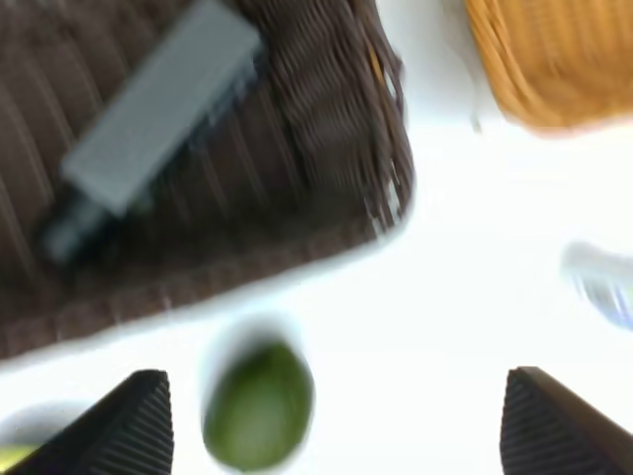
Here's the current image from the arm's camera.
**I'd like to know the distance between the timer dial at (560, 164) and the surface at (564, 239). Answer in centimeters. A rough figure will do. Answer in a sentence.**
This photo doesn't show any timer dial.

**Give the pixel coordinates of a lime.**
(258, 405)

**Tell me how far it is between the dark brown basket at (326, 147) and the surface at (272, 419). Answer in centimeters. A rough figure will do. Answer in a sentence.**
They're about 14 cm apart.

